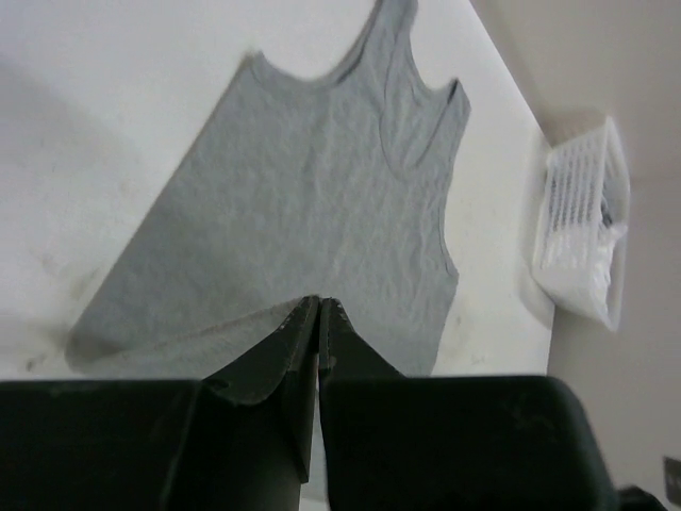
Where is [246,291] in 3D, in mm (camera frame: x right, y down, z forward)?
(-66, 23, 320)

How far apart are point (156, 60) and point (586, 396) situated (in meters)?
0.882

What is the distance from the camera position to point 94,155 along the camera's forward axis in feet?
0.804

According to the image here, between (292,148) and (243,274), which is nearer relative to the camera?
(243,274)

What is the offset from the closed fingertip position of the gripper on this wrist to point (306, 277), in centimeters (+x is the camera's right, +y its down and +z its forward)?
(-1.8, -0.3, 21.3)

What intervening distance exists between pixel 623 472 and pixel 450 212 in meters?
0.578

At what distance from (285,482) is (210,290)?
0.789 feet

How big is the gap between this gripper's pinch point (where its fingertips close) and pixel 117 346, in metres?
0.170

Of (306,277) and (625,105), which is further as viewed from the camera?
(625,105)

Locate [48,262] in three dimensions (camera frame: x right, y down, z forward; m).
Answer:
(-0.159, 0.001, 0.229)

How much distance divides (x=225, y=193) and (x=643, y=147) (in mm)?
833

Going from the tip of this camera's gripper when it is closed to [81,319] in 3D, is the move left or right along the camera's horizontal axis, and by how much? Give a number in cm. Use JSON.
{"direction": "left", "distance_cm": 14.3}

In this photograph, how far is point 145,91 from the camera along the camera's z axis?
10.44 inches

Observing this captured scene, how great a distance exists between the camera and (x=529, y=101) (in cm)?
73.3

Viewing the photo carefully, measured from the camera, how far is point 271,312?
0.335 metres

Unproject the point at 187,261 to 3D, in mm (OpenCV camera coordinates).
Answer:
(-100, 0, 287)

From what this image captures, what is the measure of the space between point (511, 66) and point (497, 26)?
74mm

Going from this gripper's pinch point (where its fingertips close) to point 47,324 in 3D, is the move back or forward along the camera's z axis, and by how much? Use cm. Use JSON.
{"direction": "forward", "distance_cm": 8.0}

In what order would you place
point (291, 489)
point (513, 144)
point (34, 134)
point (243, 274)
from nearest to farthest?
point (291, 489) < point (34, 134) < point (243, 274) < point (513, 144)

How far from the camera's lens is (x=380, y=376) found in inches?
3.05

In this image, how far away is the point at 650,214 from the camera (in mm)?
834

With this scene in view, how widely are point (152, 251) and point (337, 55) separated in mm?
253

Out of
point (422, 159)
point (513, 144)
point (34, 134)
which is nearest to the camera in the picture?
point (34, 134)

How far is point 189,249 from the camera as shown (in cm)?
28.8

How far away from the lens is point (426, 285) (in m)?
0.497

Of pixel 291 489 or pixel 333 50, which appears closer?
pixel 291 489

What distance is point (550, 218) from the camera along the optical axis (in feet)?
2.431
